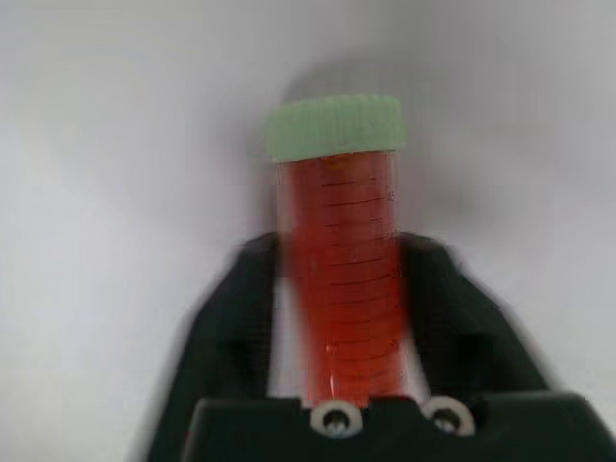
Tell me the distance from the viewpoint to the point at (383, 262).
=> I'd estimate 9.0 centimetres.
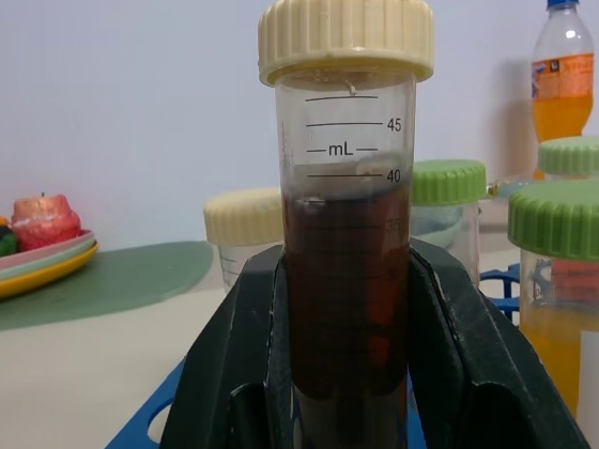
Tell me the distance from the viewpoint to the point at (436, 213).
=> I'd estimate 14.6 centimetres.
